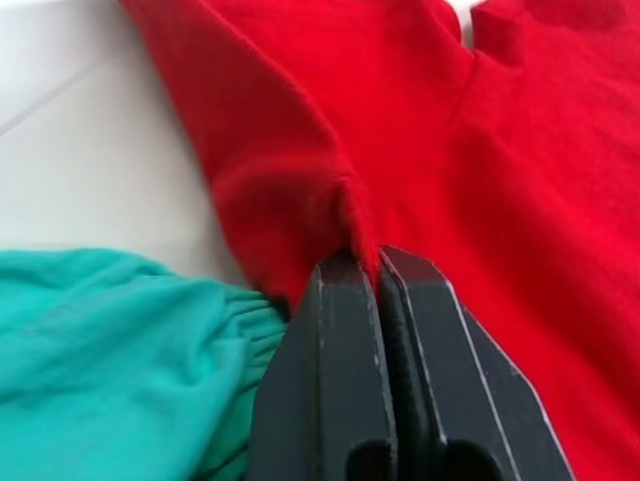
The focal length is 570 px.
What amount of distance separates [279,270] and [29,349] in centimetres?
4.6

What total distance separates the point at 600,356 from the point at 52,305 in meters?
0.110

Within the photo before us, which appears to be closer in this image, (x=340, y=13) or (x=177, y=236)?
(x=177, y=236)

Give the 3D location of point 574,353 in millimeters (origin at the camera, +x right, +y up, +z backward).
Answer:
(52, -23, -118)

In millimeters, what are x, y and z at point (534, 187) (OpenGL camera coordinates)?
(54, 14, -144)

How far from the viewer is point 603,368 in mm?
116

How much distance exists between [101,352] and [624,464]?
0.317 ft

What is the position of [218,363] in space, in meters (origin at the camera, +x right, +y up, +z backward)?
(-0.017, -0.021, -0.098)

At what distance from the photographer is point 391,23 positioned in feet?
0.583

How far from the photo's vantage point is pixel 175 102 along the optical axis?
147mm

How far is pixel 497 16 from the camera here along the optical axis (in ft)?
0.623

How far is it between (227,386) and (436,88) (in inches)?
4.40

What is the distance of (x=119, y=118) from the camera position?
15.4 centimetres

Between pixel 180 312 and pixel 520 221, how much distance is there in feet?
0.268

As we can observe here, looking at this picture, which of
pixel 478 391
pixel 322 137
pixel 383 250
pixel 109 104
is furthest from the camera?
pixel 109 104

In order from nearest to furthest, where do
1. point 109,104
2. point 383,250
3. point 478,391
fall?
point 478,391 < point 383,250 < point 109,104

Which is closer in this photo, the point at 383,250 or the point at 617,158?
the point at 383,250

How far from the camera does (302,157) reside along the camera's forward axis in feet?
0.368

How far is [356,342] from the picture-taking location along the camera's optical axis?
65 mm

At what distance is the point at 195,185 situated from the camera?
0.141m

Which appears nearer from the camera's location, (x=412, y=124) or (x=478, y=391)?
(x=478, y=391)

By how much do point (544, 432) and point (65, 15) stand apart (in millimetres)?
177

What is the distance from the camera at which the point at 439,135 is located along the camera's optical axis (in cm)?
15.5
